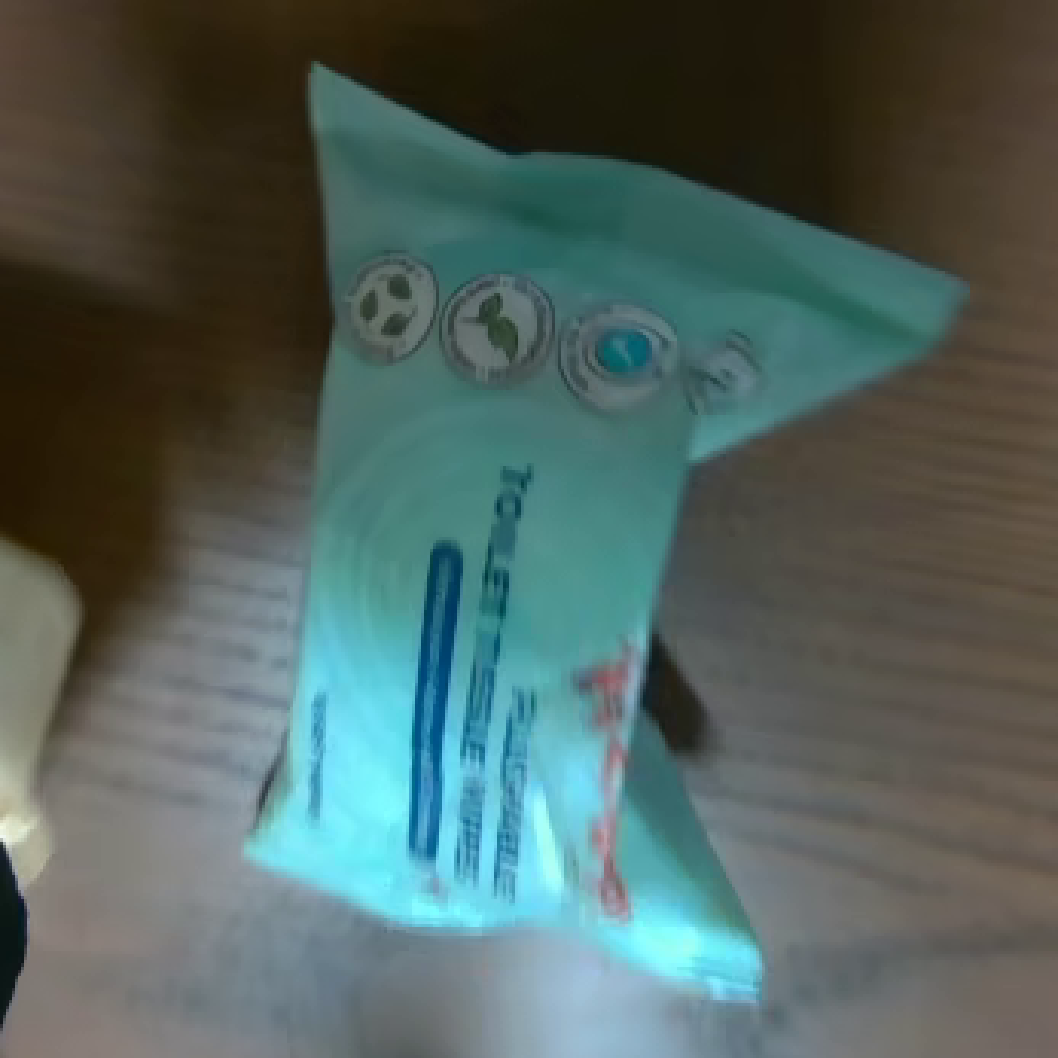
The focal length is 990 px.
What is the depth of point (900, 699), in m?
0.18
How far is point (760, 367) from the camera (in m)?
0.12
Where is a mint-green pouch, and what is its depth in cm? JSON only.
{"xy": [599, 318], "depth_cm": 11.8}
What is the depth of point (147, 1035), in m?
0.19
